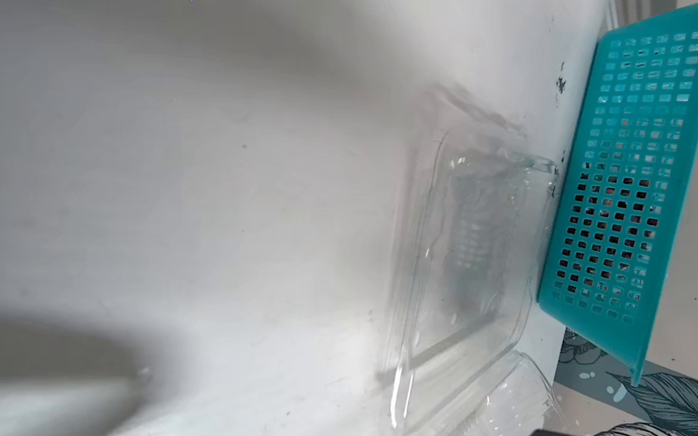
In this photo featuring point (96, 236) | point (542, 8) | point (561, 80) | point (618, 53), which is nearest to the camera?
point (96, 236)

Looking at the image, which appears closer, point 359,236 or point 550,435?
point 359,236

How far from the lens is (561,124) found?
349mm

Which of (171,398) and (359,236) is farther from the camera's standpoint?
(359,236)

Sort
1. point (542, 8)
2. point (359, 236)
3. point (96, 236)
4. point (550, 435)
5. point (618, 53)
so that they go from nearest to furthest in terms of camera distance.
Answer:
point (96, 236), point (359, 236), point (550, 435), point (542, 8), point (618, 53)

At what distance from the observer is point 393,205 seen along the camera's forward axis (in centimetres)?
16.8

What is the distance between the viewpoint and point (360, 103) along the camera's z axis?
142 mm

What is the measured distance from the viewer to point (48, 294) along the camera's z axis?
0.087 metres

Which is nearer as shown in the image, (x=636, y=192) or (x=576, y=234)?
(x=636, y=192)

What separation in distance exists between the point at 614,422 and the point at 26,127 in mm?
755

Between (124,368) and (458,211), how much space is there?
0.546 ft

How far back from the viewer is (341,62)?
13.1cm

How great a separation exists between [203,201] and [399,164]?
0.278 feet

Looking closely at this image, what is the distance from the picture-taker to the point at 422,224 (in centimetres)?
18.9

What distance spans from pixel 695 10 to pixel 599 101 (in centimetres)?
10.1

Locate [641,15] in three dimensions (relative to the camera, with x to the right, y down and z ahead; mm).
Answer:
(401, -261, 500)

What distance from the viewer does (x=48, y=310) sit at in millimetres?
88

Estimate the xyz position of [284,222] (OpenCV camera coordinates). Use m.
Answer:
(-0.019, 0.001, 0.126)

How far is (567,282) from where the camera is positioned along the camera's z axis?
370 mm

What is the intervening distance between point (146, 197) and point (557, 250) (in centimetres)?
38.9

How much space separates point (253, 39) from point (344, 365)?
0.383ft

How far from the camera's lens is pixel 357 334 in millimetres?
167

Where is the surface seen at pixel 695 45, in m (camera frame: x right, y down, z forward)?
(0.305, -0.142, 0.313)
